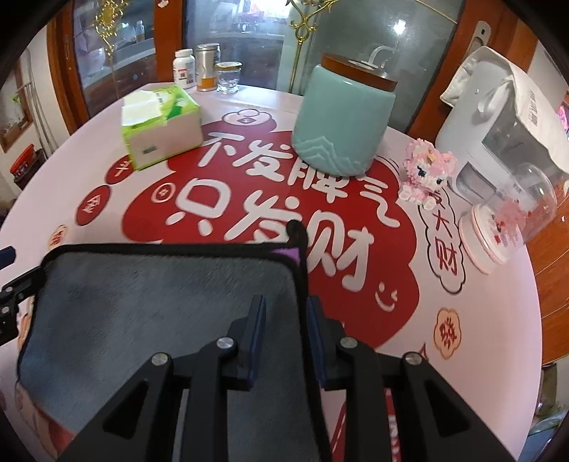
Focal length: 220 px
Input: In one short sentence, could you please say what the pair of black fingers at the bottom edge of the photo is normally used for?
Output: They are normally used for gripping and holding objects.
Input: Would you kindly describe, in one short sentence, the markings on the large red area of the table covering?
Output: It has large white brush-style characters on it.
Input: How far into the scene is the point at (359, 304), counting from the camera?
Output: 7.1 inches
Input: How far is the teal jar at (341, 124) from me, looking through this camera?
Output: 7.8 inches
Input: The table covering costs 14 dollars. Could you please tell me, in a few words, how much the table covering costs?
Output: 14 dollars
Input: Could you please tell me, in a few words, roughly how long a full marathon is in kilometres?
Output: About 42 kilometres
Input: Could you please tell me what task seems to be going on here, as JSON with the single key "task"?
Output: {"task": "handling or folding a piece of dark fabric on a table"}
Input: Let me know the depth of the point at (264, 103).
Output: 13.7 inches
